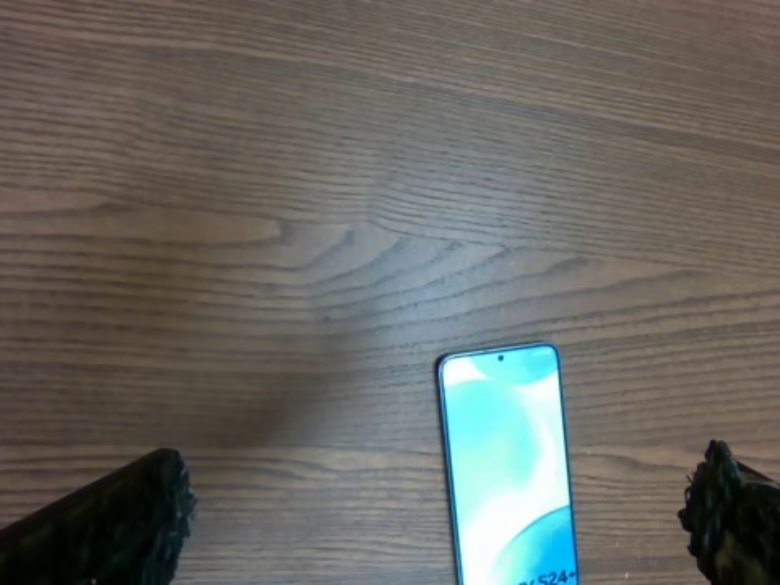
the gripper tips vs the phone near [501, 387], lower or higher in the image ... lower
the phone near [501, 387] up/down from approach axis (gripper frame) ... 11 cm down
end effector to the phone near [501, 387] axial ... 18 cm
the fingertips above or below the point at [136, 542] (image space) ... above
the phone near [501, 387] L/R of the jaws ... right
